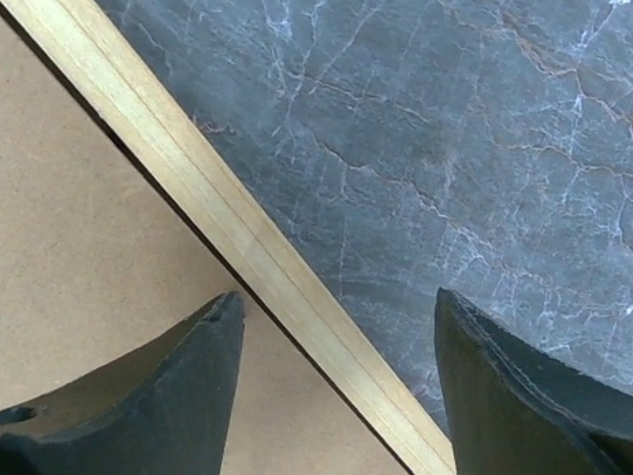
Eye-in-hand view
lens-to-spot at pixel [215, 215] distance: 0.147 m
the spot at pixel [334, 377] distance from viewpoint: 0.168 m
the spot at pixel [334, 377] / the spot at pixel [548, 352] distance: 0.085 m
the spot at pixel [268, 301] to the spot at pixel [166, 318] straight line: 0.026 m
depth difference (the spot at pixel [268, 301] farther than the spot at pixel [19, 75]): 0.029 m
